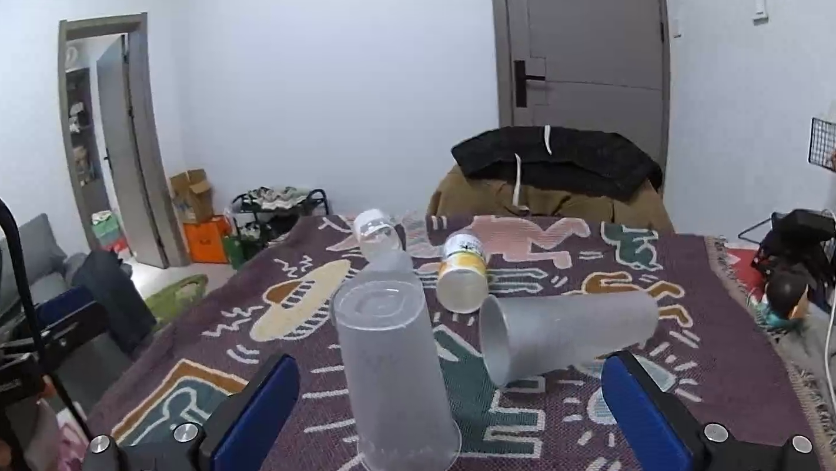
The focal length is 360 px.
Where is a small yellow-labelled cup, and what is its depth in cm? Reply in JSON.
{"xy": [463, 273], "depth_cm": 42.4}
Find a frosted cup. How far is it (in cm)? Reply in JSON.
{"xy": [394, 376], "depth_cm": 20.4}
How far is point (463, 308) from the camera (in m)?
0.442
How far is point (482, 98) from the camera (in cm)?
170.3
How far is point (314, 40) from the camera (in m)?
1.689
